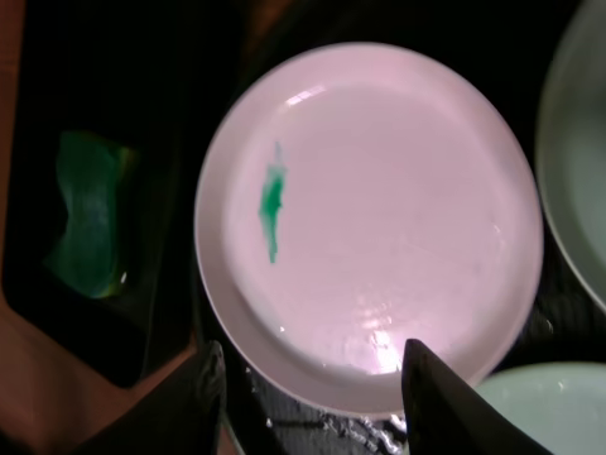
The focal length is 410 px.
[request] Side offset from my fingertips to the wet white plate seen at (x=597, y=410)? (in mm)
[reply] Estimate: 117 millimetres to the right.
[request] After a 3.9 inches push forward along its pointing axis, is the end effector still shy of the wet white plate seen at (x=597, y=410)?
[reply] no
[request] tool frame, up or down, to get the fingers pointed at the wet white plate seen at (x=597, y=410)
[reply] Move the gripper down.
